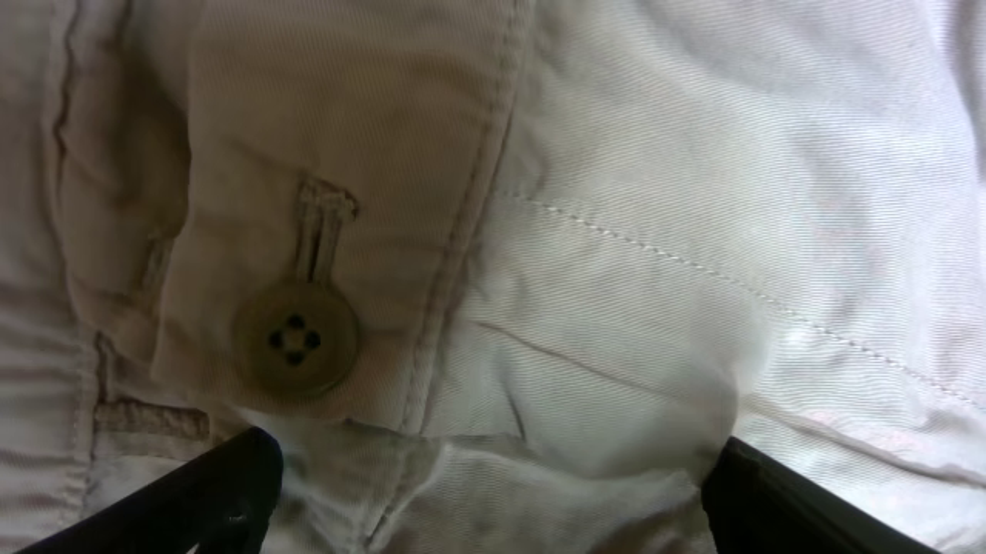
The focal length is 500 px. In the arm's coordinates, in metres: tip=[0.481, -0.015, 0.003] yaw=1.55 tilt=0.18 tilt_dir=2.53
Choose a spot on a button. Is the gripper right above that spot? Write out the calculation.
Button: pixel (296, 328)
Spot straight below the gripper: (487, 439)
Gap right in the image ~ -0.035 m
Gap up in the image ~ 0.023 m
Image right, in the arm's axes = (cos(yaw), sin(yaw)) = (cos(1.55), sin(1.55)) = (0.021, 1.000)
Image up, in the arm's axes = (-sin(yaw), cos(yaw)) = (-1.000, 0.021)
Move = gap right * image right + gap up * image up = -0.035 * (0.021, 1.000) + 0.023 * (-1.000, 0.021) = (-0.024, -0.035) m
Target = tip + move = (0.481, -0.015) + (-0.024, -0.035) = (0.457, -0.050) m
Length of the move = sqrt((-0.024)**2 + (-0.035)**2) = 0.042 m
Lined up (within 0.02 m)? 0.042 >= 0.02, so no
